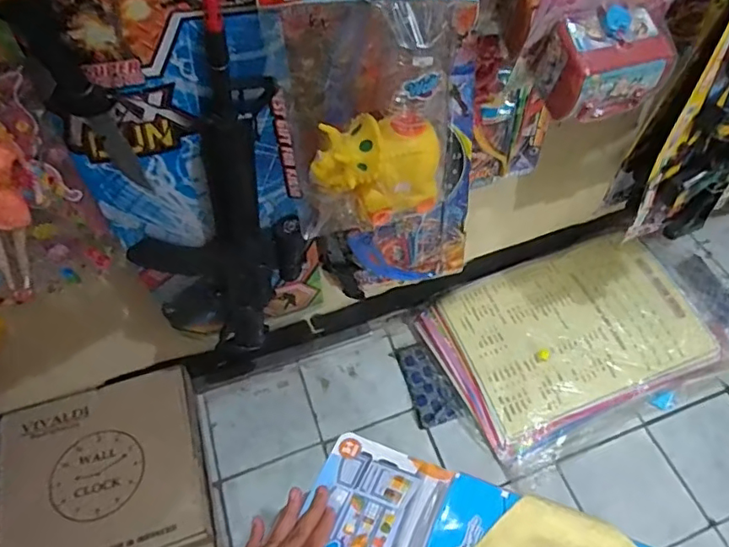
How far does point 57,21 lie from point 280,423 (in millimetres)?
805

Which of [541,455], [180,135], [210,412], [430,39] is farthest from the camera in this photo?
[210,412]

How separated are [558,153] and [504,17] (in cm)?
41.8

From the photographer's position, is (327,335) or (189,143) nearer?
(189,143)

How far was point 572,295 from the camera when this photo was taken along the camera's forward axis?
1.153 metres

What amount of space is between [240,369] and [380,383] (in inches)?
11.42

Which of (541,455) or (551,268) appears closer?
(541,455)

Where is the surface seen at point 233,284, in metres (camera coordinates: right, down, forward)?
(-0.186, 0.015, 0.802)

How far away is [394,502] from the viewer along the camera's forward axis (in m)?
0.473

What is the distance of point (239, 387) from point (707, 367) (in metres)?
0.961

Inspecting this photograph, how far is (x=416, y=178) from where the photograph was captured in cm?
64.0

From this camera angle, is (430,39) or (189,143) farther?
(189,143)

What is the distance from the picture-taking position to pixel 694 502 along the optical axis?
36.82 inches

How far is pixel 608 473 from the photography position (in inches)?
38.03

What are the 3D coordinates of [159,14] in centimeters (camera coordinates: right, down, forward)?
(-17.8, -22.7, 49.7)

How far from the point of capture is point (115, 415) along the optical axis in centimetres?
101.6

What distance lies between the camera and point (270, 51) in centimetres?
53.3

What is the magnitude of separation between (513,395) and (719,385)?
42.4 cm

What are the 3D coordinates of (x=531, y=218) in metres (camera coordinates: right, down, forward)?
(0.352, -0.116, 1.127)

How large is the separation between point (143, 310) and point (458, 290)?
0.631 metres

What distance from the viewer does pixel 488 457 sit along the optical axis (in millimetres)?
1022

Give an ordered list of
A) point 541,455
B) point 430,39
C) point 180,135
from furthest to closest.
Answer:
1. point 541,455
2. point 180,135
3. point 430,39

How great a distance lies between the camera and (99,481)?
958 mm
